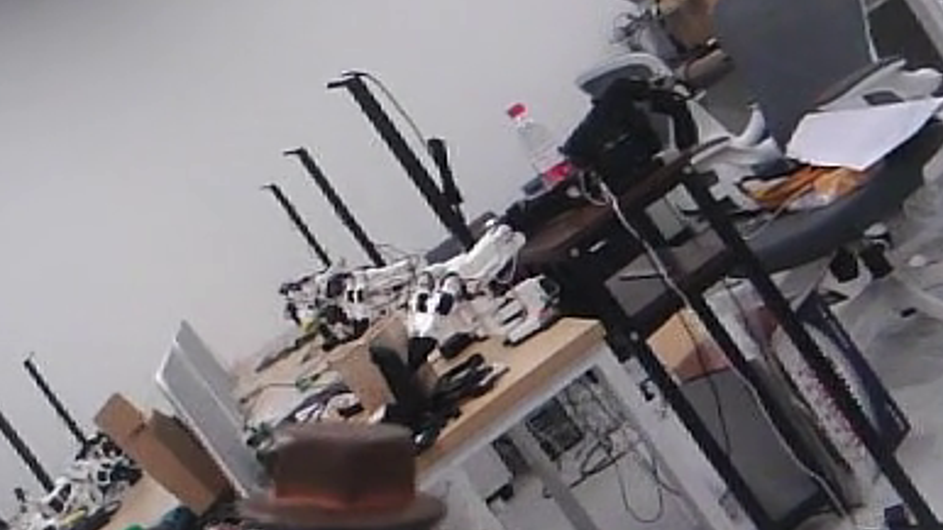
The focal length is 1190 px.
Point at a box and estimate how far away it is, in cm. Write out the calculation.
Pixel: (155, 440)
Endpoints: (111, 396), (217, 501)
Apparent span = √((217 − 111)² + (501 − 396)²) = 149 px
Physical span ≈ 28.3 cm
Depth = focal length × physical span ÷ apparent span = 1190 × 28.3 ÷ 149 = 226.0 cm
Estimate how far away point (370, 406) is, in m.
2.072
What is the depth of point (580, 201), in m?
2.216
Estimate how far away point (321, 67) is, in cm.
498.6
